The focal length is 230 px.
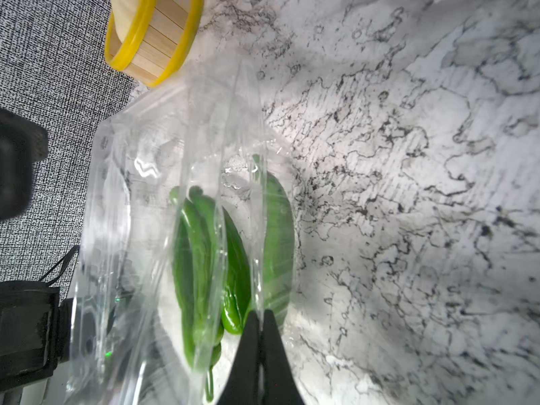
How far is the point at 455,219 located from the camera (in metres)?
0.107

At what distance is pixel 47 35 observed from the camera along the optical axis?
36.9 cm

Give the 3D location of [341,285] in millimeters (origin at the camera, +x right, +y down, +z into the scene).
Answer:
(40, 44, 134)

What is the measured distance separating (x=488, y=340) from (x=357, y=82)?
0.137m

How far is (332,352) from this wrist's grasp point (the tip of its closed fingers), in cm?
6.0

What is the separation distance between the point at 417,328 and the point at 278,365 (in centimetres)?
7.8

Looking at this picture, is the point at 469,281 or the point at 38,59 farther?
the point at 38,59

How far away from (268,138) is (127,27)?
0.244 m

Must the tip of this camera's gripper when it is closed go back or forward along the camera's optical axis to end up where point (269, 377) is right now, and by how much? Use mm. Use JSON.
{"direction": "back", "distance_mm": 32}

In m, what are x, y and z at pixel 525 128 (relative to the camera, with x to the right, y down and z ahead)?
(0.105, -0.029, 0.098)

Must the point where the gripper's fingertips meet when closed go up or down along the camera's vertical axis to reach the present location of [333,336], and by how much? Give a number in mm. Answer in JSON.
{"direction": "down", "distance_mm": 23}

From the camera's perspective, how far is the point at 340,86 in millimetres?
155

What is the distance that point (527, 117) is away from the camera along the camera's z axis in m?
0.098

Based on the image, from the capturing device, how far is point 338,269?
136 millimetres

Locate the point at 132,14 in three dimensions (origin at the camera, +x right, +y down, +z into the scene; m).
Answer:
(-0.163, -0.208, 0.255)

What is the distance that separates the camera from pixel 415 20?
131 millimetres

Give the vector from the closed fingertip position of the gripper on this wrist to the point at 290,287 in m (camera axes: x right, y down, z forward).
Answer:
(0.017, 0.004, 0.056)

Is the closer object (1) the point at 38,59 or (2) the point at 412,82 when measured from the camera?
(2) the point at 412,82

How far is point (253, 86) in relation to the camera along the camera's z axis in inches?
8.33

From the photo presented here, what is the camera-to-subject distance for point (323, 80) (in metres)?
0.164

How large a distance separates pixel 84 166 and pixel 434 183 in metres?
0.590

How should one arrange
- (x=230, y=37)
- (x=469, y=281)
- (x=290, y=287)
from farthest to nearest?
(x=230, y=37) > (x=290, y=287) > (x=469, y=281)

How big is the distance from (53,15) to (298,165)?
0.522m

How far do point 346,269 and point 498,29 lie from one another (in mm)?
129

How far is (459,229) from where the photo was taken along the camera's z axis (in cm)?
10.6

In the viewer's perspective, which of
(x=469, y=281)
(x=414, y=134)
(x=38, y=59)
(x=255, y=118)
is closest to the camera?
(x=469, y=281)

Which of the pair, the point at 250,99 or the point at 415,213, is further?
the point at 250,99
